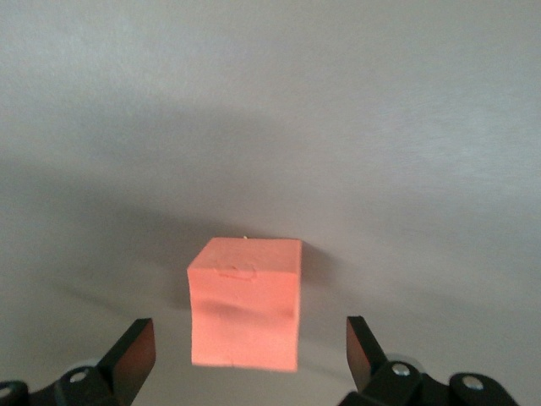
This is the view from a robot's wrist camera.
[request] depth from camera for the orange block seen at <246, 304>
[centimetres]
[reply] 17.7 centimetres
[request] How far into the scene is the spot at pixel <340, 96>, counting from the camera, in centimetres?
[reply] 21.7 centimetres
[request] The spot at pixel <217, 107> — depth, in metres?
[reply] 0.226 metres
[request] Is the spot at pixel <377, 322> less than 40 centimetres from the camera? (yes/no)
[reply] yes
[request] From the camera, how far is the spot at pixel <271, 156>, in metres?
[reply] 0.230 metres
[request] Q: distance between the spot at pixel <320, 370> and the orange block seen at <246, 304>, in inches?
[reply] 5.0 inches
